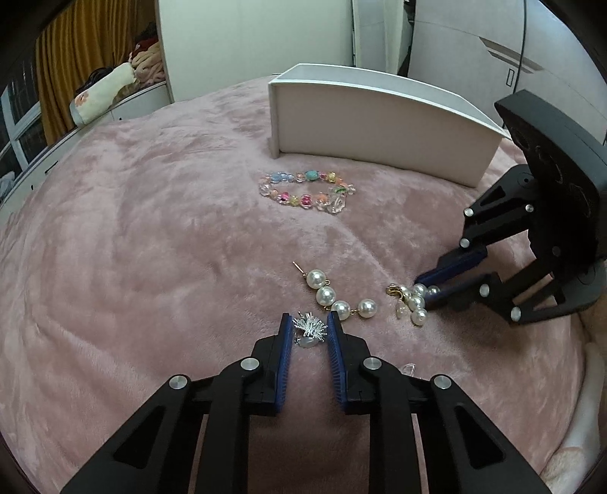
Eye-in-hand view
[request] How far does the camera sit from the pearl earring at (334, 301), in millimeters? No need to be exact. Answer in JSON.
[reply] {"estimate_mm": 135}
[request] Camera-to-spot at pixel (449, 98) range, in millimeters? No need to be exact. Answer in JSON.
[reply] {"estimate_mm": 268}
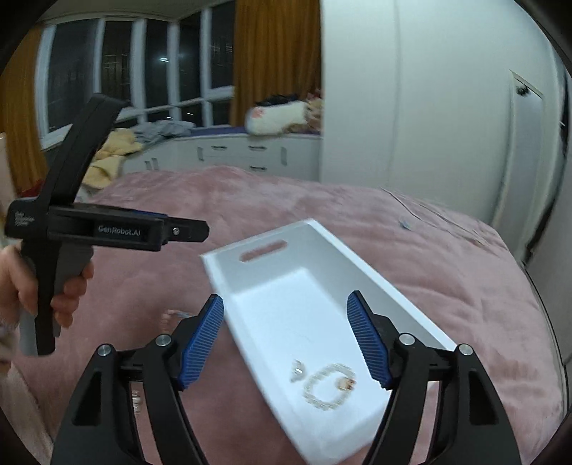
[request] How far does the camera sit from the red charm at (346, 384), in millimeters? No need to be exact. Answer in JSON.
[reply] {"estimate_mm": 225}
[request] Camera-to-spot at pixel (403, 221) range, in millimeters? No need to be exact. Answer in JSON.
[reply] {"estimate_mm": 499}
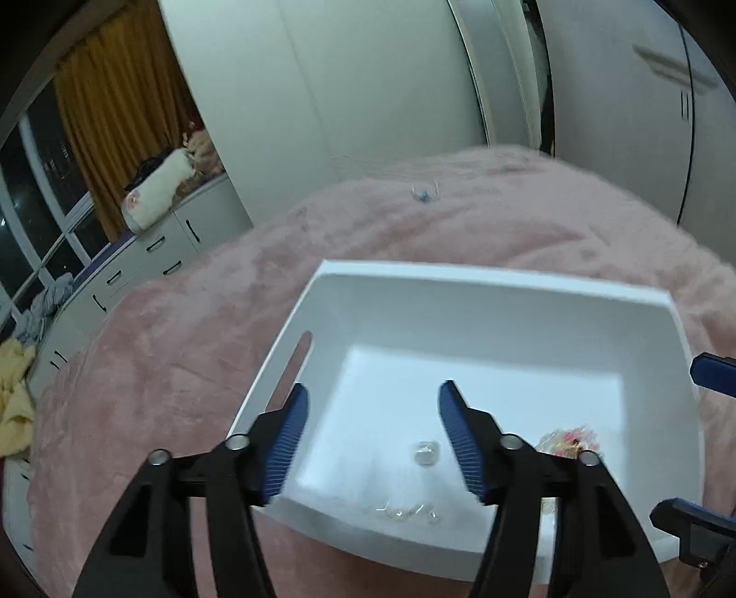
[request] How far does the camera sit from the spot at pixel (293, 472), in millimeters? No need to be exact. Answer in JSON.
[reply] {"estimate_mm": 206}
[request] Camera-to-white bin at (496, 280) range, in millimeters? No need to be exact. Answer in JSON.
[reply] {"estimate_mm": 172}
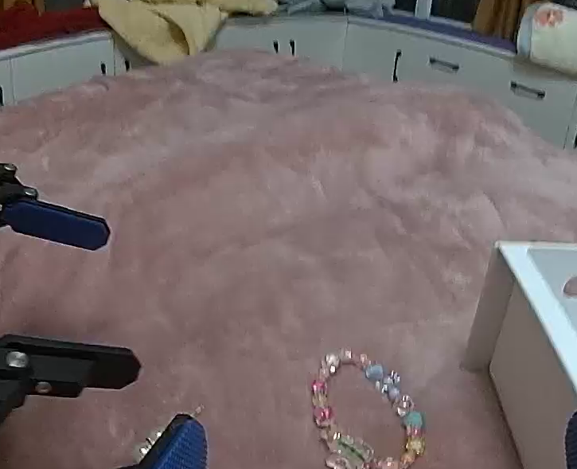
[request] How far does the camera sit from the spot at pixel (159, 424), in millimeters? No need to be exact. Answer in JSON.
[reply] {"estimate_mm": 242}
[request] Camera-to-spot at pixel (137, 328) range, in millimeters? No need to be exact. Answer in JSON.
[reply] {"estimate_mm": 300}
